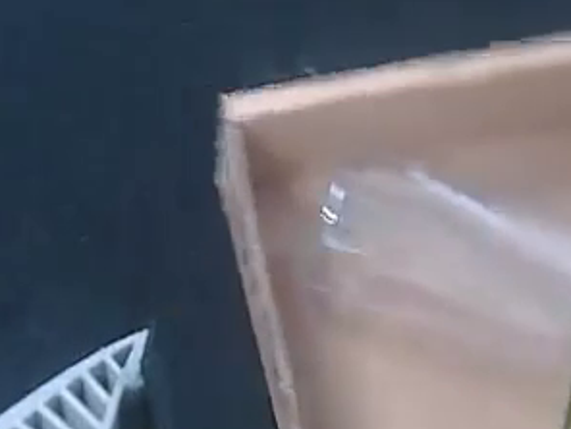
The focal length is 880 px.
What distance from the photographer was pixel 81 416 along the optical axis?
10.8 cm

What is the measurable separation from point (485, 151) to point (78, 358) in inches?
5.57

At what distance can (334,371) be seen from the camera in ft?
0.84

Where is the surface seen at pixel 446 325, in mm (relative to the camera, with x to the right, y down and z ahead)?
(48, 33, 264)

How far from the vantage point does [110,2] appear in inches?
11.29

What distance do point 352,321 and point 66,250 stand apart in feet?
0.29

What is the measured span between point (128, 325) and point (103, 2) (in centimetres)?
10.8

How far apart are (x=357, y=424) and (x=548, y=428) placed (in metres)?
0.06

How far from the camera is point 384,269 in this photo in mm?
267

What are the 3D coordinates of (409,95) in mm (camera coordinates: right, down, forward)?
(34, -33, 241)

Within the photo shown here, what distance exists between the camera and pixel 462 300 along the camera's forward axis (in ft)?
0.87

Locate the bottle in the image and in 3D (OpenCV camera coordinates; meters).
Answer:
(489,259), at (0.062, 0.014, 0.270)

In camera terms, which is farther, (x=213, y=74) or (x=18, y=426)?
(x=213, y=74)

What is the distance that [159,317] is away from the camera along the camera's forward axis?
0.26 m

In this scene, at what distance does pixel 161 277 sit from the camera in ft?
0.85

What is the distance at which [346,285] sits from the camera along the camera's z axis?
26.5 cm

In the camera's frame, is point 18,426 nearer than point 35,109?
Yes
